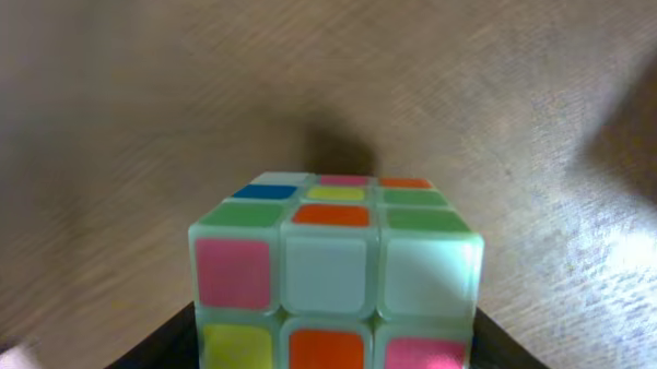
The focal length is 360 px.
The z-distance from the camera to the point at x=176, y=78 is 13.7 cm.
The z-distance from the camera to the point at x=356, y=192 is 9.6 cm.
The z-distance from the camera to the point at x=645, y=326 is 13.8 cm.
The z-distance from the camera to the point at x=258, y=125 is 13.7 cm.
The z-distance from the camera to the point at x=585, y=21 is 11.7 cm.
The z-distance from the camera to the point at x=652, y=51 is 11.7 cm.
